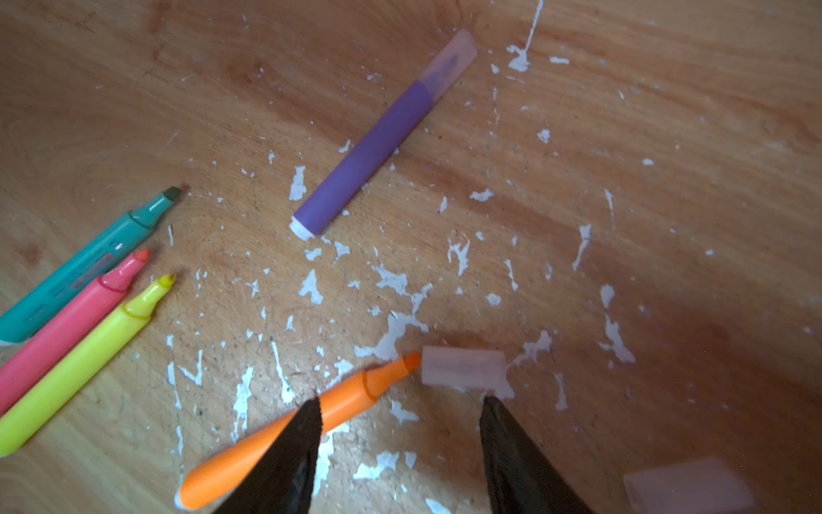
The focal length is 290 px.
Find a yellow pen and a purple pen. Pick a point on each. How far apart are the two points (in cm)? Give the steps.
Yellow pen: pixel (118, 324), depth ≈ 14.8 cm
Purple pen: pixel (412, 106), depth ≈ 15.1 cm
Difference in the image plane ≈ 18.5 cm
Depth difference = 15.1 - 14.8 = 0.3 cm
Total distance = √(difference in the image plane² + depth difference²) = √(18.5² + 0.3²) = 18.5 cm
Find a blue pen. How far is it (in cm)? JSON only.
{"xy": [104, 254], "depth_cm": 15.8}
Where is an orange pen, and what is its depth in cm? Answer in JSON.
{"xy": [218, 475], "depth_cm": 12.7}
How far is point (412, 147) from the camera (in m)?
0.159
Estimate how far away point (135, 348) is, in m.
0.158
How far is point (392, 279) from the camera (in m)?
0.148
